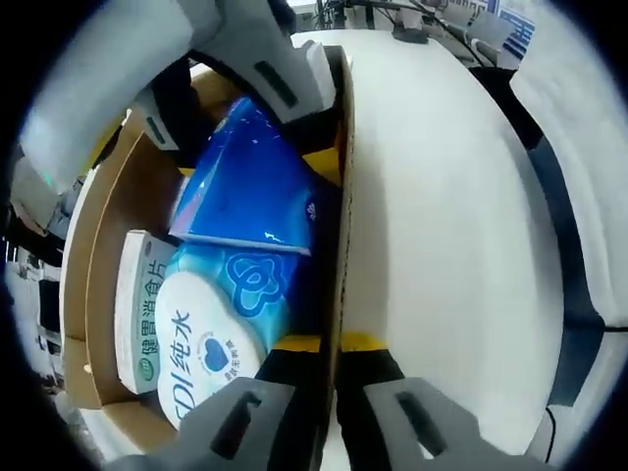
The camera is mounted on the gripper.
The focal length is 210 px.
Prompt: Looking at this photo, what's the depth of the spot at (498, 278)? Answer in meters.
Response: The camera is 0.125 m from the spot at (498, 278).

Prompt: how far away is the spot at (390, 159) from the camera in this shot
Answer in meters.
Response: Maybe 0.169 m.

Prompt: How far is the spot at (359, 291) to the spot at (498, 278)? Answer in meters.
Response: My estimate is 0.123 m.

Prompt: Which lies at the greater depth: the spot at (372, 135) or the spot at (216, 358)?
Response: The spot at (372, 135) is the farther one.

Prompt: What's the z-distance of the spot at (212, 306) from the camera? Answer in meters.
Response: Somewhere near 0.080 m.

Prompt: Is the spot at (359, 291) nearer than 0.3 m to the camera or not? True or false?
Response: True.

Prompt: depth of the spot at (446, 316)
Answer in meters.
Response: Its depth is about 0.122 m.

